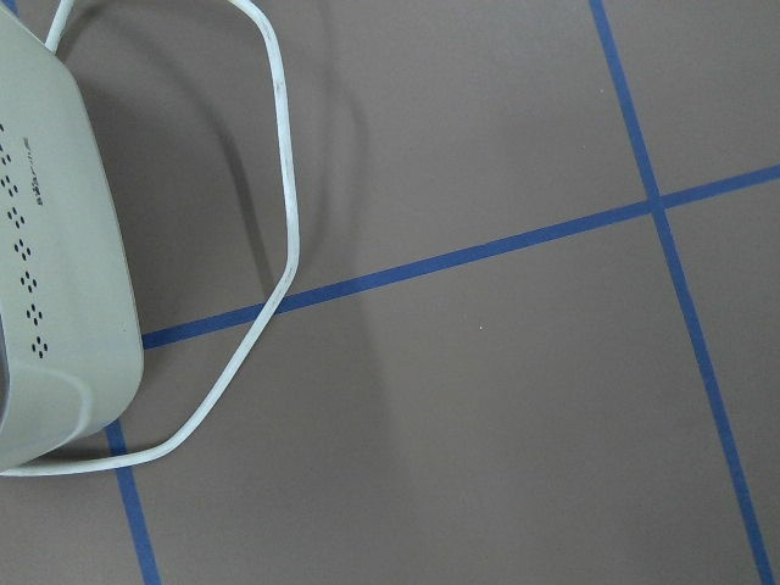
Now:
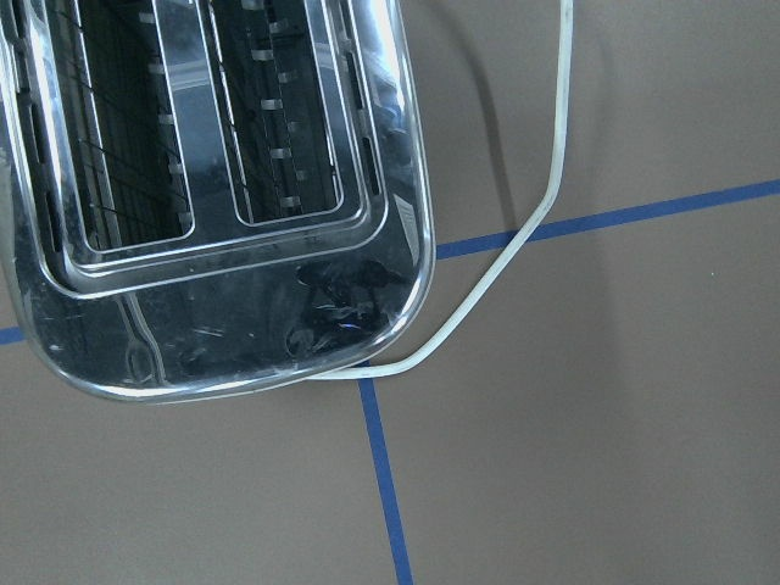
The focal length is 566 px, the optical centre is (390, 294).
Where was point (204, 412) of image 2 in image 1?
out of view
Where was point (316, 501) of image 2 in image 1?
out of view
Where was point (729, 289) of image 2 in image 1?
[500, 341]
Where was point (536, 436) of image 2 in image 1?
[310, 512]
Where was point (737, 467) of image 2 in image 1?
[524, 523]
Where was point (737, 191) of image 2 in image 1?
[502, 242]
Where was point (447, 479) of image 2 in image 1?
[218, 567]
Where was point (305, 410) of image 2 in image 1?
[58, 507]
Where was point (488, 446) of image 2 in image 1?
[259, 527]
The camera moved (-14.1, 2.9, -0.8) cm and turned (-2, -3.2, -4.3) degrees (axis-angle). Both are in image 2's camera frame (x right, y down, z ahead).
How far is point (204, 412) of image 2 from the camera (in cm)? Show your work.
Same point in image 1: out of view, so can't triangulate
Depth by eye ≈ 37.4 cm
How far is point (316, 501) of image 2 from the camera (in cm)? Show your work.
Same point in image 1: out of view, so can't triangulate
Depth by eye ≈ 37.7 cm
